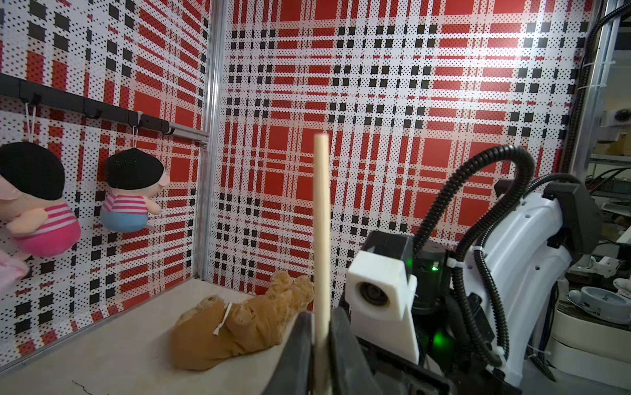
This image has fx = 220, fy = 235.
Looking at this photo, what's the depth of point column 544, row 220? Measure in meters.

0.304 m.

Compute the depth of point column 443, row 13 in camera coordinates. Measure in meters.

0.595 m.

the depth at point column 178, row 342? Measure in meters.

0.408 m.

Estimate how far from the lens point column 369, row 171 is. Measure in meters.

0.661 m.

